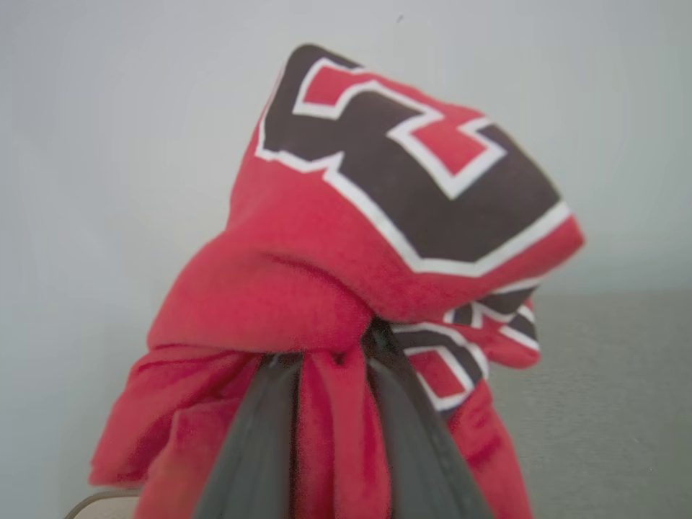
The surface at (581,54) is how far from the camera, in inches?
15.1
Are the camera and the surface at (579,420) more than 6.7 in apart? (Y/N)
Y
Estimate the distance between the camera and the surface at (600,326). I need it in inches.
18.3
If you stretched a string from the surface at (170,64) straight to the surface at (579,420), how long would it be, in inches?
25.1
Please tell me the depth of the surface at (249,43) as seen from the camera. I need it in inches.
16.4
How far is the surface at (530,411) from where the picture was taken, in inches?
15.4
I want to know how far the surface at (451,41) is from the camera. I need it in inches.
15.4
